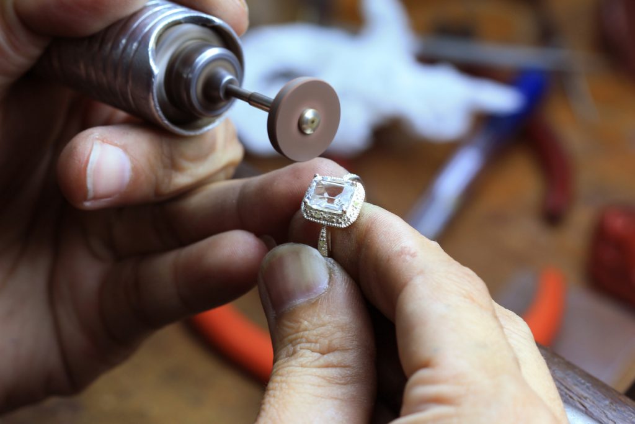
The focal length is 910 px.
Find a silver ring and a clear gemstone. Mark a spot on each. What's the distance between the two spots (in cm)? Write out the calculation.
Silver ring: pixel (333, 205), depth: about 18.0 cm
Clear gemstone: pixel (332, 195), depth: about 18.5 cm
Gap across the image: about 0.2 cm
Depth gap = 18.5 - 18.0 = 0.5 cm
Straight-line distance = sqrt(gap across the image^2 + depth gap^2) = sqrt(0.2^2 + 0.5^2) = 0.5 cm
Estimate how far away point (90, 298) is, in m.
0.230
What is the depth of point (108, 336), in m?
0.233
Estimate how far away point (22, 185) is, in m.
0.228
